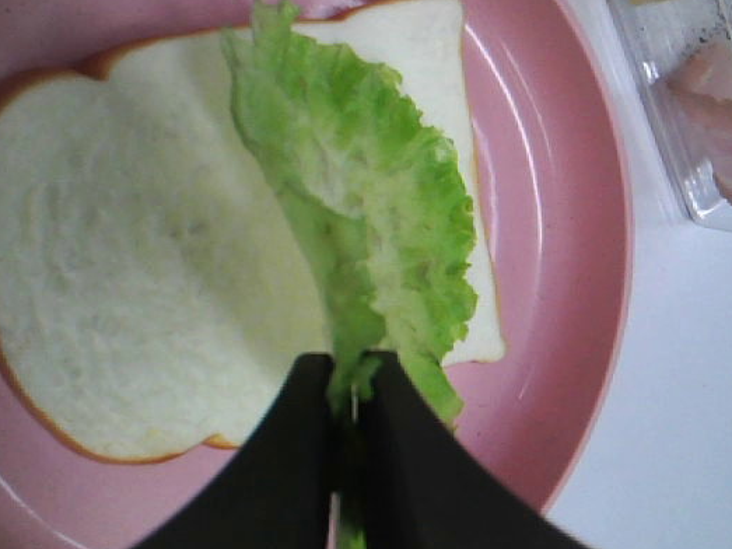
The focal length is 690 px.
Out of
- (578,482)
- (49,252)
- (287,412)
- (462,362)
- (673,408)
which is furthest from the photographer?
(673,408)

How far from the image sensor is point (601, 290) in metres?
0.223

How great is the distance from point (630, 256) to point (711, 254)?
0.095 meters

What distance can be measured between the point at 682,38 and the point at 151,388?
205mm

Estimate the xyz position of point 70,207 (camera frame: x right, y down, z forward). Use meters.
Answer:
(-0.063, -0.014, 0.145)

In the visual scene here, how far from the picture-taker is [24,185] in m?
0.140

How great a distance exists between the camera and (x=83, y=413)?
152 millimetres

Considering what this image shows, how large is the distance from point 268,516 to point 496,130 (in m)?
0.165

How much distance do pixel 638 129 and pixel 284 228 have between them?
16.2 cm

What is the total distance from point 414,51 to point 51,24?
0.293 feet

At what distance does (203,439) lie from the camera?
167mm

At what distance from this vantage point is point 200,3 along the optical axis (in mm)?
169

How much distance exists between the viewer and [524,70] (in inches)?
8.12

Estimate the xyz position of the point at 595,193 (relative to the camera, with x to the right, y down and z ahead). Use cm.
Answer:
(7.2, -2.5, 21.8)

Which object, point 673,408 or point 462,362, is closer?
point 462,362

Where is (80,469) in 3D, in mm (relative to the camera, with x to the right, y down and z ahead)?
(-69, 47, 170)

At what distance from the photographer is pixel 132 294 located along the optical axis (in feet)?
0.503

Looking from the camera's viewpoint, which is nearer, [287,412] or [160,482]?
[287,412]

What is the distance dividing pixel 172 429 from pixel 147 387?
0.47 inches

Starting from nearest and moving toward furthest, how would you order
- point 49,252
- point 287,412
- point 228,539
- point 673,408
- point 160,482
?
point 228,539, point 287,412, point 49,252, point 160,482, point 673,408

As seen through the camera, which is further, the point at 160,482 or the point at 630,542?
the point at 630,542

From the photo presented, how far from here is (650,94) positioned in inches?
10.28

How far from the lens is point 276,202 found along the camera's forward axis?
0.541 ft
